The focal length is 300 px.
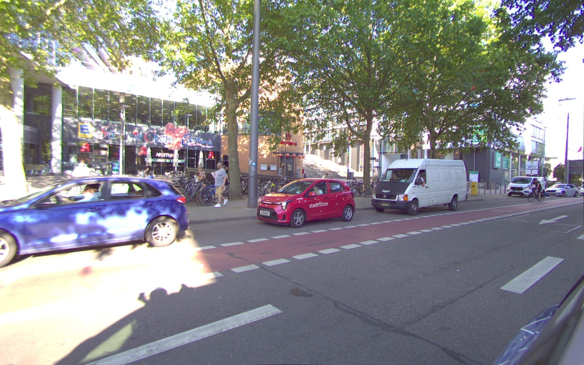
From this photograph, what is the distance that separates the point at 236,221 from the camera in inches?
385

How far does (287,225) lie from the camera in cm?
929

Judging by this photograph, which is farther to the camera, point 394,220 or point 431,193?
point 431,193

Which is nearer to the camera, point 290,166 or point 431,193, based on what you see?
point 431,193

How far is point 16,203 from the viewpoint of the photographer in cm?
525

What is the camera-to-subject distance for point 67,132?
1298 inches

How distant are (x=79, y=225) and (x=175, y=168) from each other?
33.6 metres

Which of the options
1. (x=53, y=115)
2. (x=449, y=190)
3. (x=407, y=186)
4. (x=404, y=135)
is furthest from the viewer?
(x=404, y=135)

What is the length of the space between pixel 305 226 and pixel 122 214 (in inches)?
196

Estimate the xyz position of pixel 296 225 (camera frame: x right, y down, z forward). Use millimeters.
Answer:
(259, 1341, 9040)

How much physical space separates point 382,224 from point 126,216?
7.40 meters

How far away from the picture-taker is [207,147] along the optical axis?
4287 cm

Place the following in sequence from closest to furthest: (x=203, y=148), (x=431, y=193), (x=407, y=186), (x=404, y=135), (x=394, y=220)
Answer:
(x=394, y=220), (x=407, y=186), (x=431, y=193), (x=404, y=135), (x=203, y=148)

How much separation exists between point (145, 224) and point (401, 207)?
1023 cm

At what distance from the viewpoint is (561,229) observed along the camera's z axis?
30.9ft

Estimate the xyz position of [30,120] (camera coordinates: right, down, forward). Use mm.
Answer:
(-26503, -5784, 31104)

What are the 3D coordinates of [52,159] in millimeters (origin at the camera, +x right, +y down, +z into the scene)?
(-24511, -1969, 31454)

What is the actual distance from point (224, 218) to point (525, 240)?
8433 millimetres

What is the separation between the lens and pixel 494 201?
840 inches

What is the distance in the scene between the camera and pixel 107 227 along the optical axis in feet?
19.1

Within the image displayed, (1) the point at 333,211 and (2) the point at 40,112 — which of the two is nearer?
(1) the point at 333,211

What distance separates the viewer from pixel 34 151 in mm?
30585

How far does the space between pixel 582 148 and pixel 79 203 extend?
9000 centimetres
